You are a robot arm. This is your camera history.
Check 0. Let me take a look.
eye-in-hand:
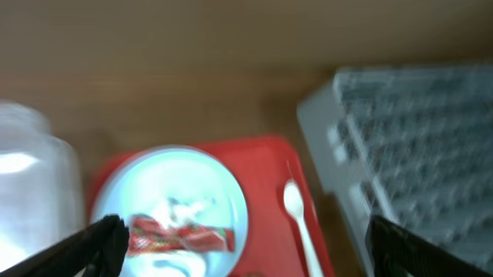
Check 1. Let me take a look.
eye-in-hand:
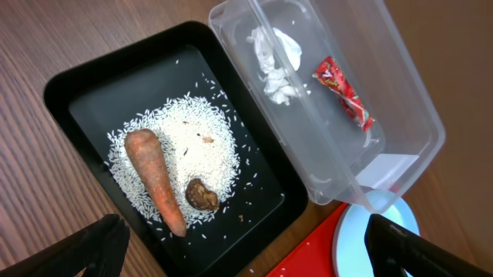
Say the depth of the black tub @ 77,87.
About 0.258 m.
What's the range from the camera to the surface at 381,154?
About 0.398 m.
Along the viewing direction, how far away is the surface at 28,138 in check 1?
The surface at 28,138 in check 1 sits about 0.246 m away.
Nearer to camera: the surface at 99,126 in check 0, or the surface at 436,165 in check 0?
That would be the surface at 99,126 in check 0.
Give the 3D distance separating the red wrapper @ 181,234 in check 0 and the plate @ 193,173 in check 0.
Best guess: 0.085 m.
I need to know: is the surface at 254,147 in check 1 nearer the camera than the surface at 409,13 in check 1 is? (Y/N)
Y
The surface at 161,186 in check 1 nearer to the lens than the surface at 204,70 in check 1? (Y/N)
Y
